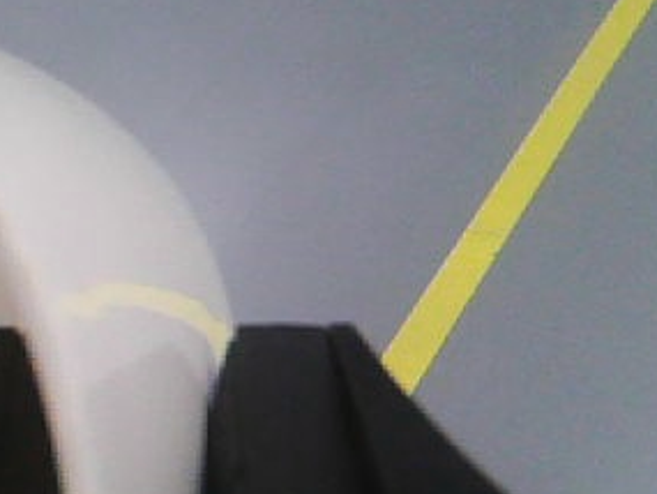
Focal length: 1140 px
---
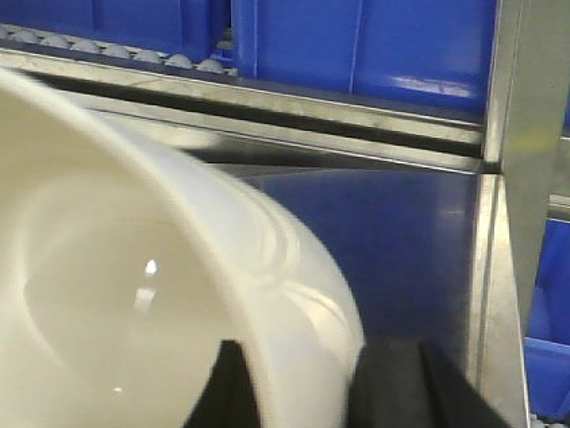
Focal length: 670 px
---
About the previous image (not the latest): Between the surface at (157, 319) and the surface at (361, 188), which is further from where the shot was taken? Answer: the surface at (361, 188)
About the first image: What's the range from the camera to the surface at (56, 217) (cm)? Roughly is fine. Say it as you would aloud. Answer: ten centimetres
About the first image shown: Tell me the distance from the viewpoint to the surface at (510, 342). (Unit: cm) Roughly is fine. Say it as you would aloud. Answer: one hundred forty-four centimetres
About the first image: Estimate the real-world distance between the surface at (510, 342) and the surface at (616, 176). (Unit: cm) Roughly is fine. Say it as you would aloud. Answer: thirty-six centimetres
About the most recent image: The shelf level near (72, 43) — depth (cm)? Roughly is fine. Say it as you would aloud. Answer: seventy-five centimetres
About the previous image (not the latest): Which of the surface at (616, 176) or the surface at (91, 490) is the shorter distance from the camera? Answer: the surface at (91, 490)
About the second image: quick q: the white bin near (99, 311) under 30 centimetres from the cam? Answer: yes
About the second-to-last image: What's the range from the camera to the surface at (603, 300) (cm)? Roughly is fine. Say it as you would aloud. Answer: one hundred fifty centimetres
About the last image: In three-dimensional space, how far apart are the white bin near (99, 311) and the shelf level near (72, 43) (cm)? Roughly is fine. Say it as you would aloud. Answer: sixty-five centimetres
